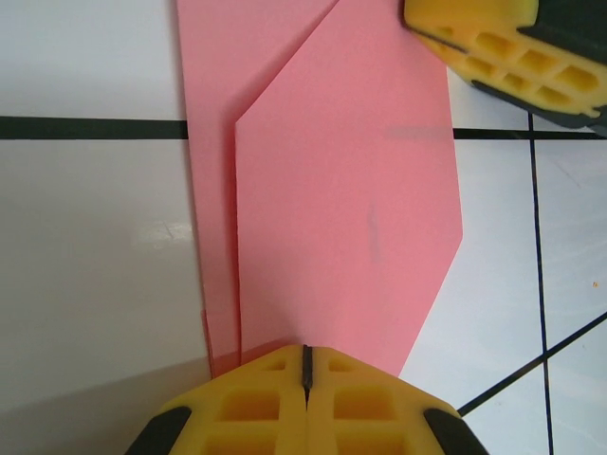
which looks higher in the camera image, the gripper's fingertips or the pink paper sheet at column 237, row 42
The pink paper sheet at column 237, row 42.
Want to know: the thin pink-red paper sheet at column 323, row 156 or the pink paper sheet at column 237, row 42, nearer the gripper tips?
The thin pink-red paper sheet.
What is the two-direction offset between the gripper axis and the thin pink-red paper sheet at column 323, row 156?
Right: 0.4 cm, up: 4.5 cm.
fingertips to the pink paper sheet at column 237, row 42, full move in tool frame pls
Left: 1.7 cm, up: 7.3 cm, forward: 2.9 cm.
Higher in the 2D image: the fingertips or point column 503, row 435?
The fingertips.
